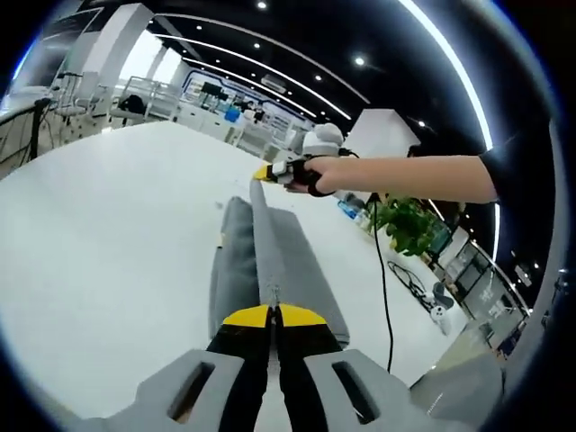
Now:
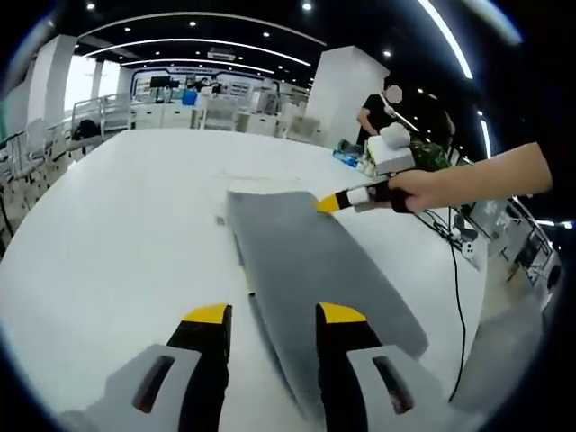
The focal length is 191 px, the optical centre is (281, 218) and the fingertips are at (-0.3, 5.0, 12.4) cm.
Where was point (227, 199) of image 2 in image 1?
[230, 205]
